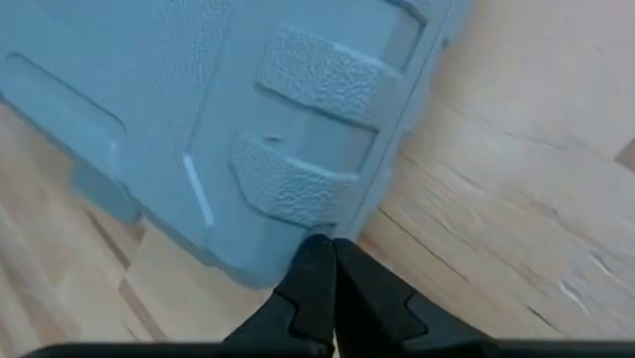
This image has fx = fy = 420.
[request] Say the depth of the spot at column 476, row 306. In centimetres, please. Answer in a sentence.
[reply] The spot at column 476, row 306 has a depth from the camera of 12.8 cm.
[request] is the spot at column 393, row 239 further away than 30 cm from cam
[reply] No
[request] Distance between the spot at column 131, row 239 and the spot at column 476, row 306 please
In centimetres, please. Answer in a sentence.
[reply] Going straight from the spot at column 131, row 239 to the spot at column 476, row 306 covers 16.6 cm.
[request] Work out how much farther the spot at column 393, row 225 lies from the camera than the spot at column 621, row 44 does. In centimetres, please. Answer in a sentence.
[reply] The range offset of the spot at column 393, row 225 beyond the spot at column 621, row 44 is 3.2 cm.
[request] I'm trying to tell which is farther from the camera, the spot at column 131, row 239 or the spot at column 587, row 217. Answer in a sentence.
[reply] Given the spot at column 131, row 239 and the spot at column 587, row 217, the farther one from the lens is the spot at column 131, row 239.
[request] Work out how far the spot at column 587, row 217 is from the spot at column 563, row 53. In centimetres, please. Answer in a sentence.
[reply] Measured in 3D, the distance from the spot at column 587, row 217 to the spot at column 563, row 53 is 4.4 cm.
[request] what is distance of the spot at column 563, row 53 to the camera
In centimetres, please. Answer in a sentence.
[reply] In this image, the depth of the spot at column 563, row 53 is roughly 11.5 cm.
